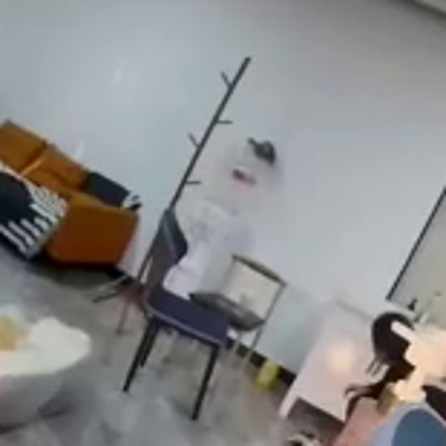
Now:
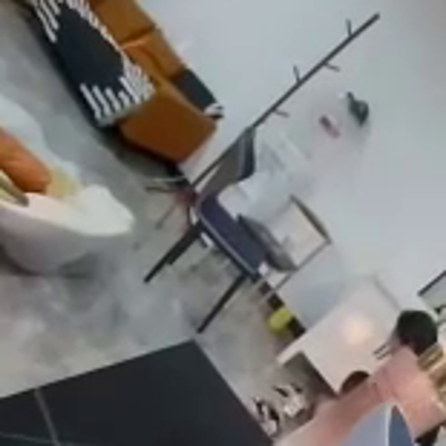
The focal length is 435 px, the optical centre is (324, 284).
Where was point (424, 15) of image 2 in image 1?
[292, 40]
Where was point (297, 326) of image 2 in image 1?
[287, 374]
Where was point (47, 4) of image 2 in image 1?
out of view
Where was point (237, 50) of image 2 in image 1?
[130, 138]
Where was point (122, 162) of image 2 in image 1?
[61, 284]
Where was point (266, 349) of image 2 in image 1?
[265, 409]
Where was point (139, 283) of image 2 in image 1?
[119, 396]
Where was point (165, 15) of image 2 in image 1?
[52, 130]
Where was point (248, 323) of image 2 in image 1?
[239, 391]
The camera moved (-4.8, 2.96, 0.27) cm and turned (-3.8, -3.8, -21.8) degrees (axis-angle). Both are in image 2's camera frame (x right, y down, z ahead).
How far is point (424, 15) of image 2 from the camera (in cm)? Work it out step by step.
Match in image 1: (292, 40)
Lens distortion: too large to triangulate
Depth ≈ 268.7 cm
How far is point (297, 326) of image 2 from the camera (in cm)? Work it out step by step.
Match in image 1: (287, 374)
Lens distortion: small
With the camera's turn undone = (287, 374) rotated by (3.8, 3.8, 21.8) degrees = (291, 330)
Disparity in x = 291 − 297 = -6 px, too small to triangulate
Depth ≈ 291.5 cm
